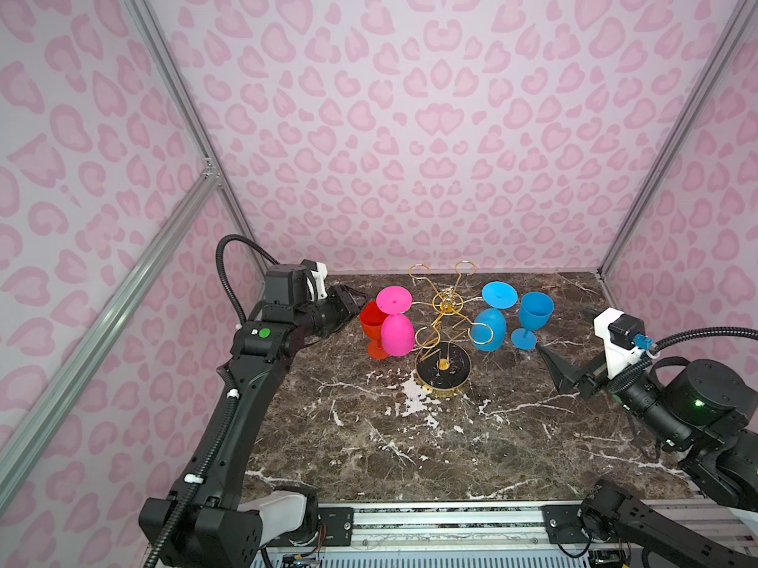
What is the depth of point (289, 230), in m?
1.135
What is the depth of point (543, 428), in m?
0.884
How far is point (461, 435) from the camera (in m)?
0.874
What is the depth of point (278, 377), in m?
0.494
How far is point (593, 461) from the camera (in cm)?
83.6
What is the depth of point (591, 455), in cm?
84.4
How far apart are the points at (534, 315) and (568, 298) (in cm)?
31.7
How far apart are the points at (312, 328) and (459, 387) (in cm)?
49.0
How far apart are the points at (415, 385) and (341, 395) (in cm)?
19.9
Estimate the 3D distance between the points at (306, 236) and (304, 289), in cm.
63.2
